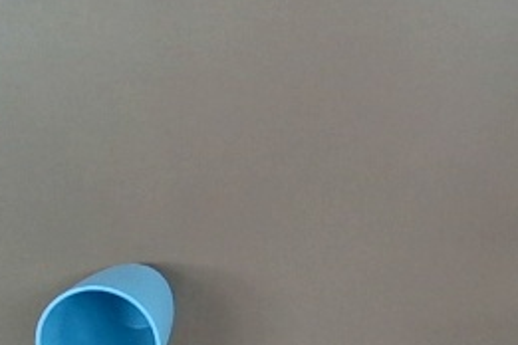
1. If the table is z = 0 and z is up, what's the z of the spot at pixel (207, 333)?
0 millimetres.
